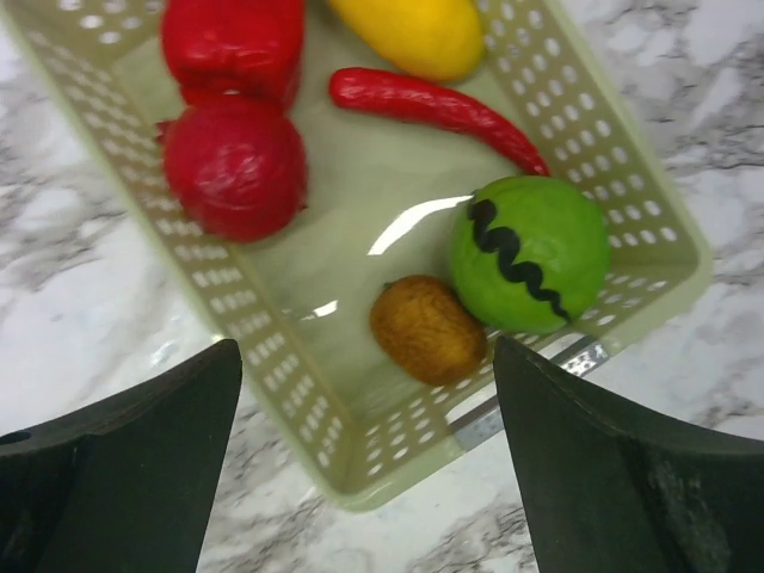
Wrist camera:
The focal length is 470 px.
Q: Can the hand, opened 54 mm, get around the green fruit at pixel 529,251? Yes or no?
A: no
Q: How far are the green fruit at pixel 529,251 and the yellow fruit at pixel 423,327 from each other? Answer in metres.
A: I'd say 0.070 m.
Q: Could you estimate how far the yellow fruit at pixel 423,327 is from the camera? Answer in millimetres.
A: The depth is 249 mm.
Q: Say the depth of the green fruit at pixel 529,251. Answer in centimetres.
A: That's 21.1 cm.
